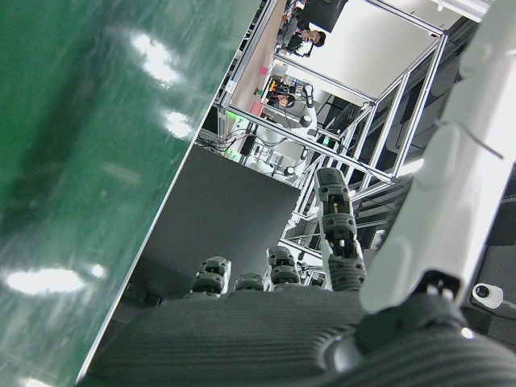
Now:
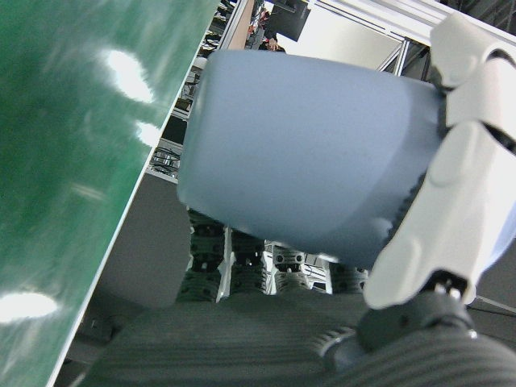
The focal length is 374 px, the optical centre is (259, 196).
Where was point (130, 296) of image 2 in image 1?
[170, 265]
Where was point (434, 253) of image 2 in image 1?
moved
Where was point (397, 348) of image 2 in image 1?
on the gripper
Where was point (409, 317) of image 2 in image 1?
on the gripper
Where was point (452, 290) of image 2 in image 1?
on the gripper
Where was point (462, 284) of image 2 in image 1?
on the gripper
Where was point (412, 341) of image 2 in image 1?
on the gripper
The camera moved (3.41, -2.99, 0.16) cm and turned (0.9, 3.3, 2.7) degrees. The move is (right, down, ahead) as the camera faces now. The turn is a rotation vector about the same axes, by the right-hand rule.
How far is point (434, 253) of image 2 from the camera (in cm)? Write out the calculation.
In image 1: it moved, so can't triangulate
Depth by eye ≈ 7.3 cm
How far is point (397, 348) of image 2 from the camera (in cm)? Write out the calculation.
In image 1: it moves with the camera, so can't triangulate
Depth by eye ≈ 6.9 cm
